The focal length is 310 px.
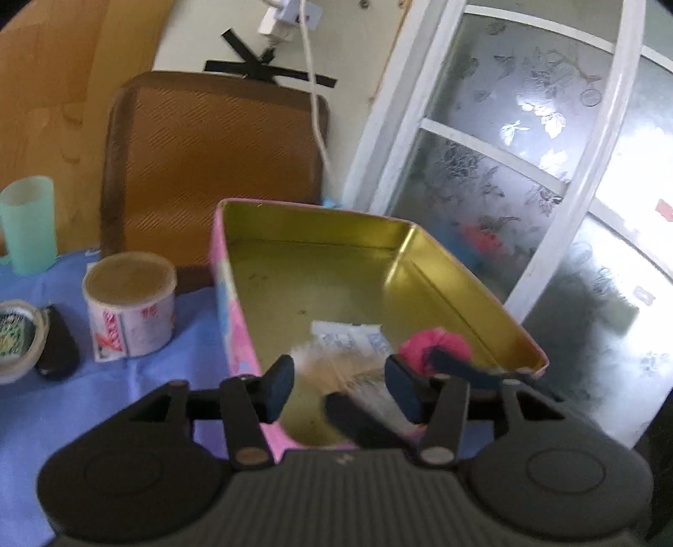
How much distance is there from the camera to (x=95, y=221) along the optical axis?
0.33 metres

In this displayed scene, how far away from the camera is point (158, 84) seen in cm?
28.2

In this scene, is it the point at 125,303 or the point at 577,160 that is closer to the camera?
the point at 125,303

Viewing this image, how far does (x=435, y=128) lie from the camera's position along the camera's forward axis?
0.50 meters

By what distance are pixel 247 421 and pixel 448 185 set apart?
525 mm

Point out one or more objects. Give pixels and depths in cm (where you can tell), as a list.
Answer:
- blurred cotton swab pack (348, 372)
- white sachet (348, 336)
- pink pom-pom (418, 348)
- white tub (130, 309): 18.9 cm
- pink tin box (236, 319): 19.7 cm

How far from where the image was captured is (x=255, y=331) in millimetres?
282

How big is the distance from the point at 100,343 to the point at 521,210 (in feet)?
1.79

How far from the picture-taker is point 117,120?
27.2 centimetres

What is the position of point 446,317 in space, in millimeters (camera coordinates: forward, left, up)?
(398, -135, -39)

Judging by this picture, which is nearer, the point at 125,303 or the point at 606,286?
the point at 125,303

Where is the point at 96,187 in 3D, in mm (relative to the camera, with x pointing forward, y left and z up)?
(308, 337, 136)

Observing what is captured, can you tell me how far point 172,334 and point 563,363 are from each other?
0.50 meters

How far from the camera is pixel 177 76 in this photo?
29.6 centimetres

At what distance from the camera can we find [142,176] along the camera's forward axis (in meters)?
0.33

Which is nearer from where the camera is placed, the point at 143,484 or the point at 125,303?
the point at 143,484

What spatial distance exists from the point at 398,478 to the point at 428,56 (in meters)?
0.64

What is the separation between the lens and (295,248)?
1.348 ft
